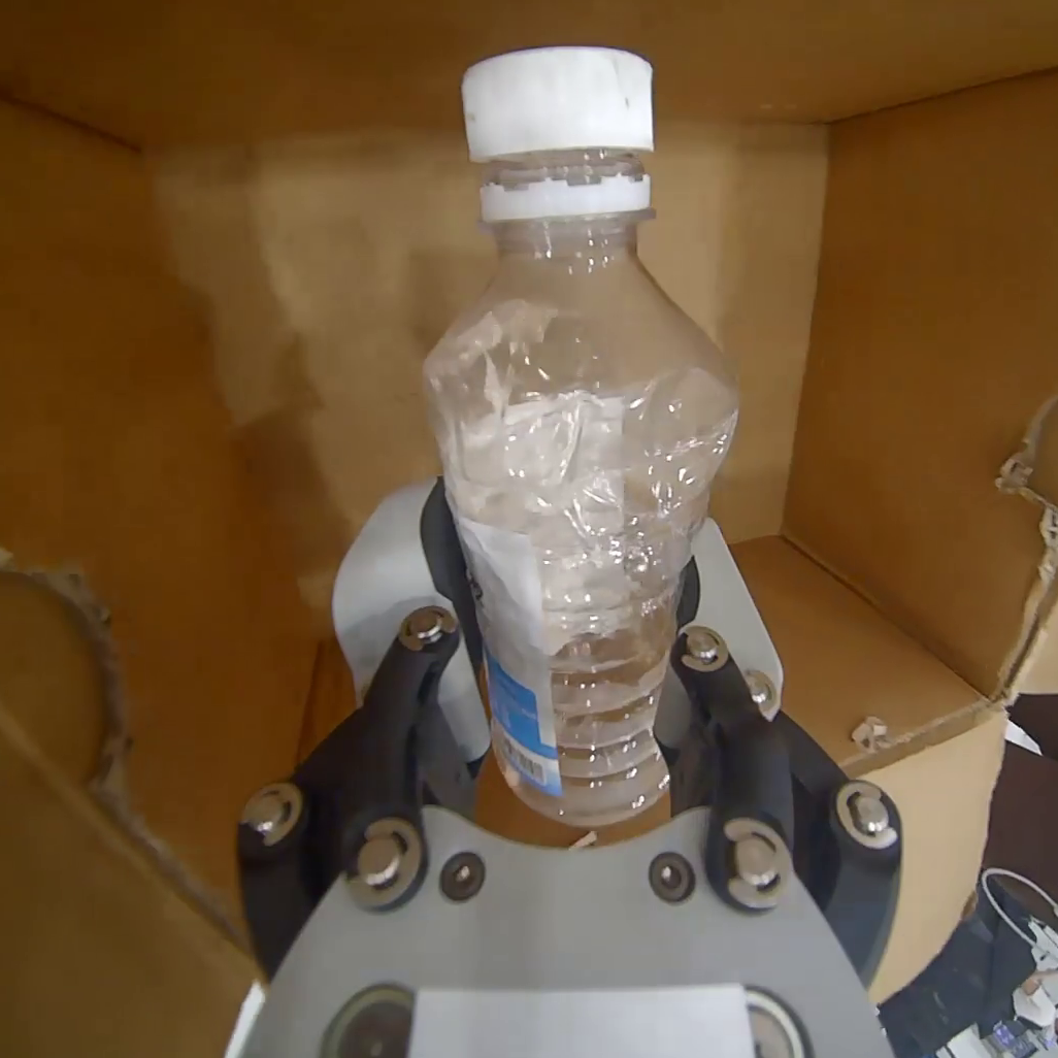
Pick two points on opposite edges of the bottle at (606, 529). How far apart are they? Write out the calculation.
Actual span ~ 16.4 cm
Edges: (516, 53), (658, 797)
Apparent span = sqrt((658 - 516)**2 + (797 - 53)**2) = 757 px
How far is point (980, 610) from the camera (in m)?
0.197
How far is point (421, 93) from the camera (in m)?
0.139
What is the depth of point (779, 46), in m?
0.122
